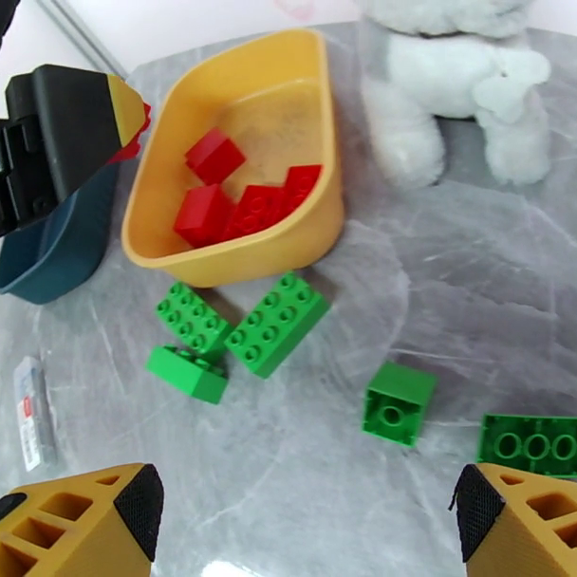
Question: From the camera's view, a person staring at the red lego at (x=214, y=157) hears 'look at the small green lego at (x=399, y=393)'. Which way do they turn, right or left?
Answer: Right

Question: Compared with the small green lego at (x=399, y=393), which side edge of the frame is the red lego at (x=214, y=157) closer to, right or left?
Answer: Left

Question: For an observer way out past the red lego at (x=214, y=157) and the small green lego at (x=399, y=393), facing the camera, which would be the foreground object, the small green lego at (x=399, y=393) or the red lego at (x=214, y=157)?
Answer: The red lego

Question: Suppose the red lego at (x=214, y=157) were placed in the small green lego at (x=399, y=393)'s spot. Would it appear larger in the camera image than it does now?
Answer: Yes

